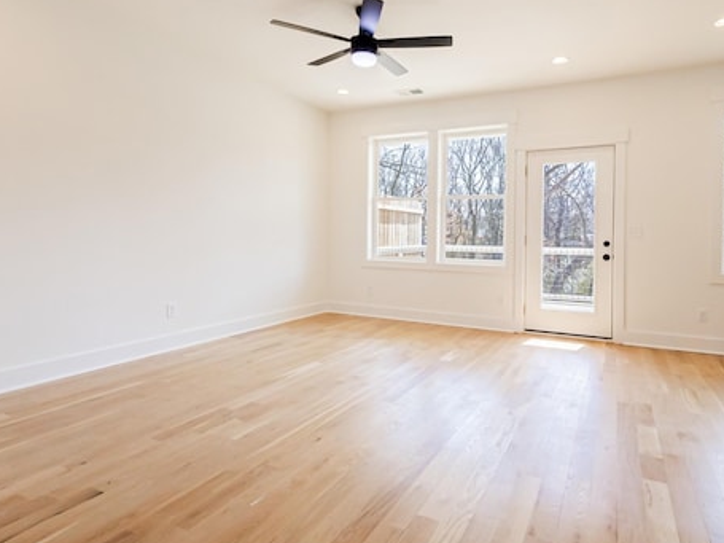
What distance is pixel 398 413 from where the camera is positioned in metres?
2.81

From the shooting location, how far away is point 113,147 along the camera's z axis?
3781mm

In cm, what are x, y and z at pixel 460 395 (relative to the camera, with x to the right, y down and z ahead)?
(70, 85, 310)

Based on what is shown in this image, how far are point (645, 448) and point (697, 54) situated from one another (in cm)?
365

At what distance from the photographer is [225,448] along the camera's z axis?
7.86ft

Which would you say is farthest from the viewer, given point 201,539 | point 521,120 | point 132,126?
point 521,120

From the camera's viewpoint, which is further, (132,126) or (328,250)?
(328,250)

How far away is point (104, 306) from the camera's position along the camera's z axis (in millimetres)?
3831

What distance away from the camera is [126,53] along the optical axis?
380 centimetres

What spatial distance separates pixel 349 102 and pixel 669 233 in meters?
4.02

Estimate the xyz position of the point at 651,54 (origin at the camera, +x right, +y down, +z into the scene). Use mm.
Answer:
(2696, -2011, 3794)

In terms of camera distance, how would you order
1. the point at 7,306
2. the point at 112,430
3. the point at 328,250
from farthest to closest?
the point at 328,250 > the point at 7,306 > the point at 112,430

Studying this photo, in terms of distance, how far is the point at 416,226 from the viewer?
5857 millimetres

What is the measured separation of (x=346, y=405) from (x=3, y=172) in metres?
2.78

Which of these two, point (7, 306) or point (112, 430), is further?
point (7, 306)

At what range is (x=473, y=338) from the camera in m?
4.79

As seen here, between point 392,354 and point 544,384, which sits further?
point 392,354

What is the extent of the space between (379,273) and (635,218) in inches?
123

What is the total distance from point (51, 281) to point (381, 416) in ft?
8.59

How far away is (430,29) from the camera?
139 inches

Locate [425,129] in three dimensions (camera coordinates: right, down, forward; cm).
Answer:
(83, -182, 555)

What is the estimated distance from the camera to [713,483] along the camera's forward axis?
1937 mm

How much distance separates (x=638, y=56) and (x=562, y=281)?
236cm
